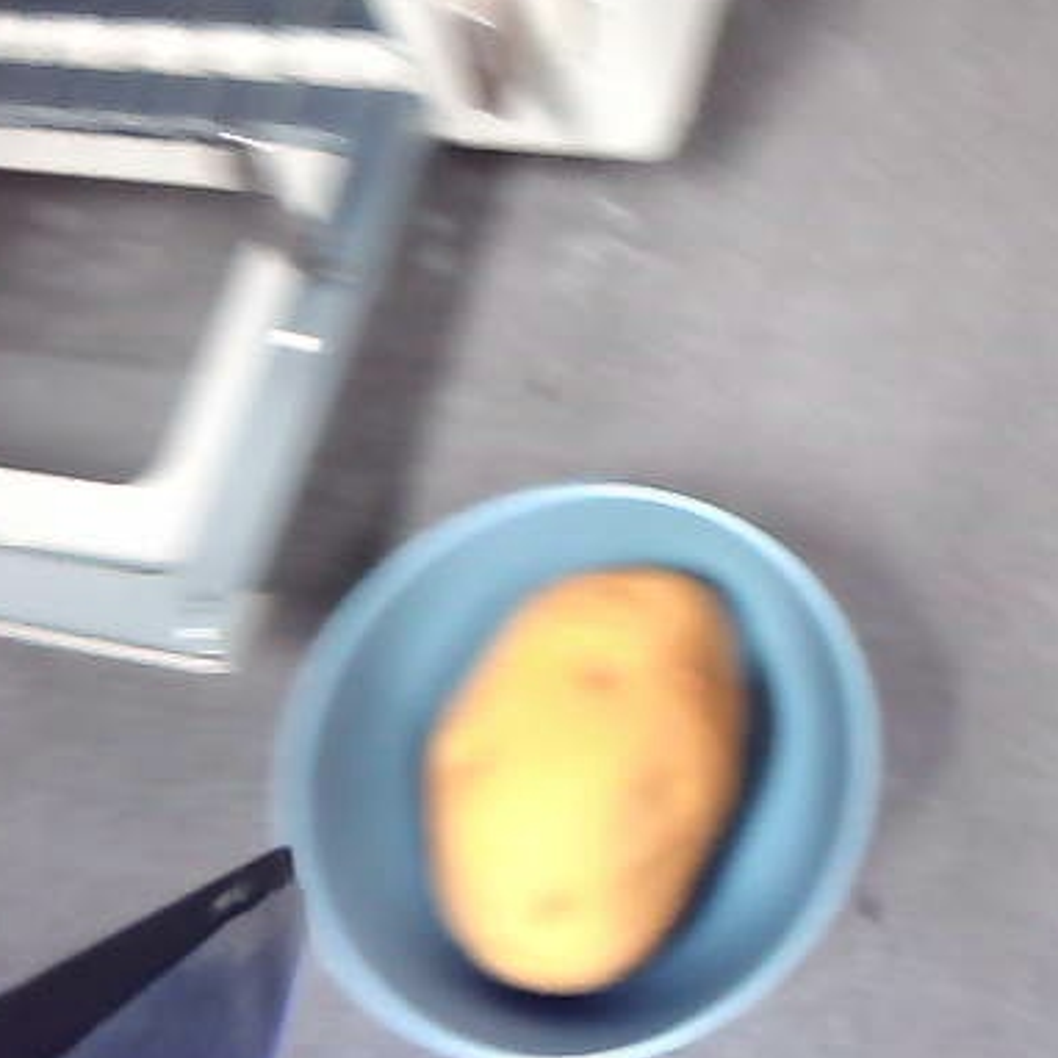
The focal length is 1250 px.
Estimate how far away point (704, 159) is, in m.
0.369
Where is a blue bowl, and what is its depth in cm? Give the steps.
Location: (391, 652)
Endpoints: (499, 501), (664, 1050)
Size in pixels = √((664 - 499)² + (1050 - 501)²) = 573 px
Physical size ≈ 12.3 cm
Distance from the camera = focal length · physical size / size in pixels = 1250 · 12.3 / 573 = 26.8 cm
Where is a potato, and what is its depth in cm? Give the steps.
Location: (583, 754)
Endpoints: (427, 781), (740, 781)
Size in pixels = 740 - 427 = 313 px
Physical size ≈ 6.7 cm
Distance from the camera = focal length · physical size / size in pixels = 1250 · 6.7 / 313 = 26.8 cm
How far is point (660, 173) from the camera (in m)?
0.369
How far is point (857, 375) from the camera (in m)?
0.337
